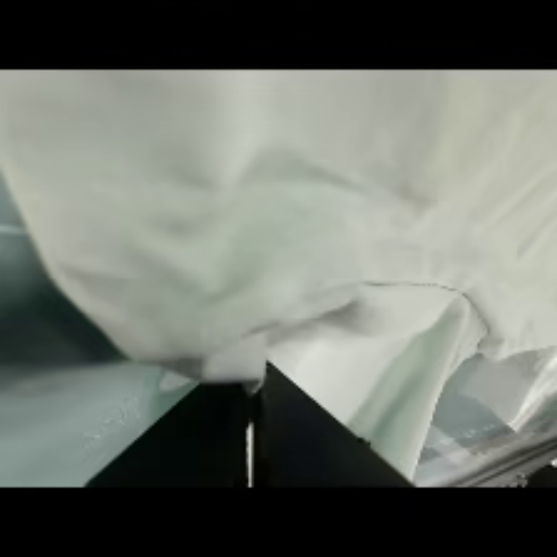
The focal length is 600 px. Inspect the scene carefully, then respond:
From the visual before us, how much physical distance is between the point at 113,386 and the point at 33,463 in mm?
29

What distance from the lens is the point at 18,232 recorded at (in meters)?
0.113

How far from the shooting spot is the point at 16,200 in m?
0.109

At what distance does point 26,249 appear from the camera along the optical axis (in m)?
0.116

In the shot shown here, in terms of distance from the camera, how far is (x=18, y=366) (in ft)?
0.436

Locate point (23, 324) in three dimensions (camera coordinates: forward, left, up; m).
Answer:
(0.126, 0.050, -0.008)

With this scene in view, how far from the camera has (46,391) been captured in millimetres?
143

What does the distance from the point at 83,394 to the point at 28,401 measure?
0.56 inches

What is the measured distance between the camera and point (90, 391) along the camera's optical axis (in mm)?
152

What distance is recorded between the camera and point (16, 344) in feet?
0.421

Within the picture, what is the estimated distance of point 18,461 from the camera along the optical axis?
0.499 ft

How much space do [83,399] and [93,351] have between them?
1.7 centimetres

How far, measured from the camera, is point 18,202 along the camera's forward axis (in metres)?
0.109

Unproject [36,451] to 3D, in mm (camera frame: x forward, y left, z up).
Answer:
(154, 58, -42)

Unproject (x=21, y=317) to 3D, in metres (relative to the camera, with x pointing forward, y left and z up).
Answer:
(0.125, 0.050, -0.006)
